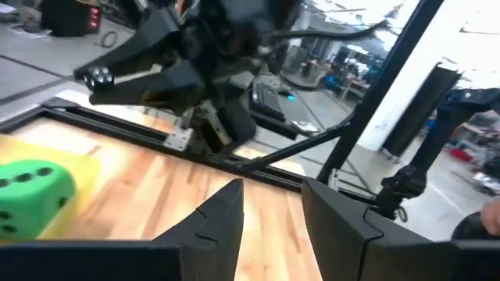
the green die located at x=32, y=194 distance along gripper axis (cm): 16.8
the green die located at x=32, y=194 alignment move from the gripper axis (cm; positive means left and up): (+27.9, -10.8)
